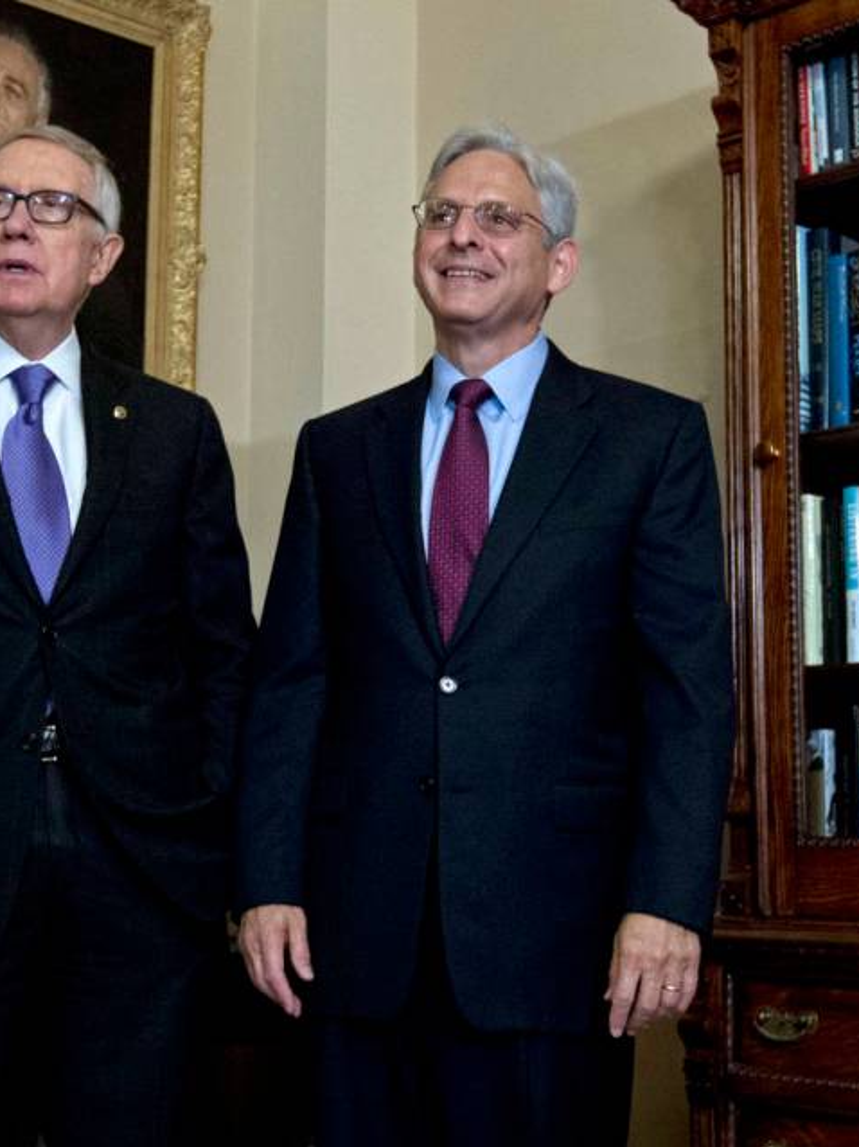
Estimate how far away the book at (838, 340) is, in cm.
260.2
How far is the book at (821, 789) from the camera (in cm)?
250.6
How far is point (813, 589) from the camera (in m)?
2.562
